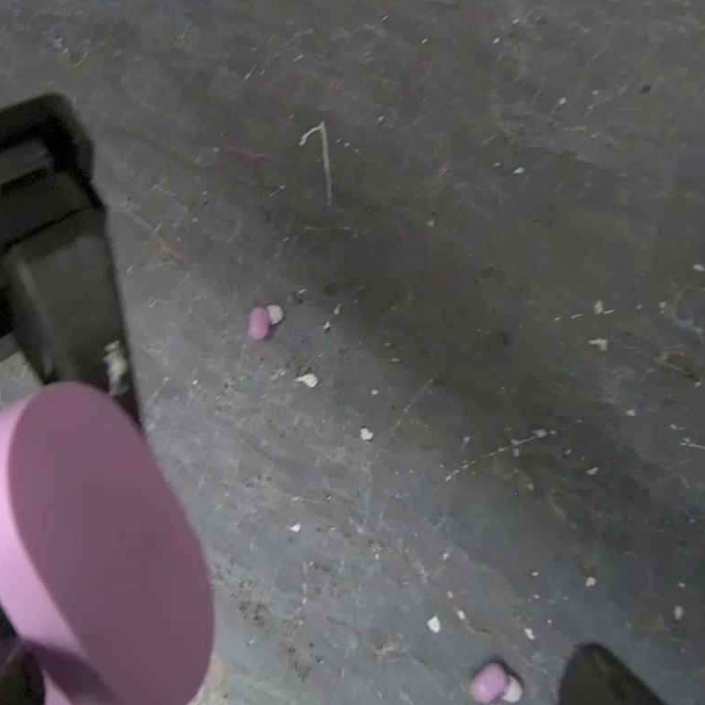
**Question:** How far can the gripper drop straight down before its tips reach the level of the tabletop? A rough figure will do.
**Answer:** 30 centimetres

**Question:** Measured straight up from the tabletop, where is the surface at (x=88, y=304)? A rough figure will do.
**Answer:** 29 centimetres

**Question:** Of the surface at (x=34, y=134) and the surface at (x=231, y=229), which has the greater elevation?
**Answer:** the surface at (x=34, y=134)

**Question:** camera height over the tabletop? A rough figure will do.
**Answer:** 40 centimetres

